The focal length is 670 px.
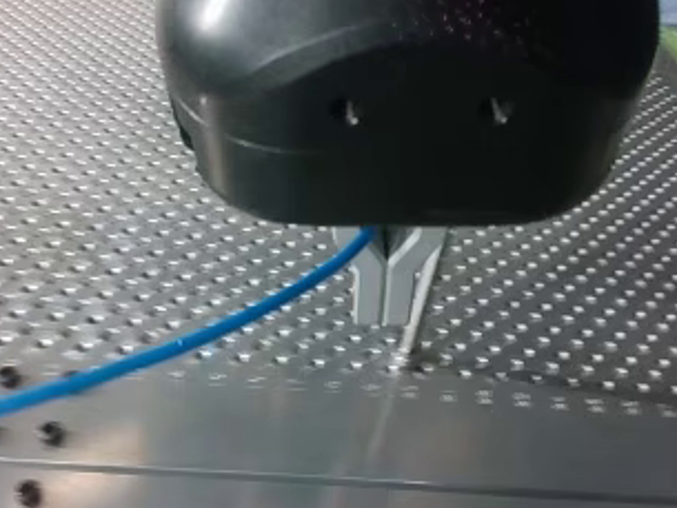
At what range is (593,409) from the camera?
355mm

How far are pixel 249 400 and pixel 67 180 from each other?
0.738 feet

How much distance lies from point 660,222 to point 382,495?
330 mm

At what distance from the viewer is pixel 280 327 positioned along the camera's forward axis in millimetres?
372

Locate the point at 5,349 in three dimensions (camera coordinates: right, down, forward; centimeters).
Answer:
(-16.7, 4.8, 33.6)

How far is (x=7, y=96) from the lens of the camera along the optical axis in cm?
53.3

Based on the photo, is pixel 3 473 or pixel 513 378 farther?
pixel 513 378

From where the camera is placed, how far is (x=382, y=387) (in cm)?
34.8

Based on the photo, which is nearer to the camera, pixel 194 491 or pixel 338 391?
pixel 194 491

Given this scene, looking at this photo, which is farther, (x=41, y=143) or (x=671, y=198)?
(x=671, y=198)

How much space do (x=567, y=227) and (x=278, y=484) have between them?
29.5cm

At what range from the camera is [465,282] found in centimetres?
42.3

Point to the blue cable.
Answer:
(129,360)

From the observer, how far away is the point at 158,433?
1.012 feet

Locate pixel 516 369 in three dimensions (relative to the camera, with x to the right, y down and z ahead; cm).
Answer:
(9.8, 6.4, 37.1)

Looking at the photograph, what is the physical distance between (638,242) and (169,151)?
34.4cm

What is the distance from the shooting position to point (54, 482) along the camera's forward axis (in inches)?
11.14

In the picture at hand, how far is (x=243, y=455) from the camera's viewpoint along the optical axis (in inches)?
12.00
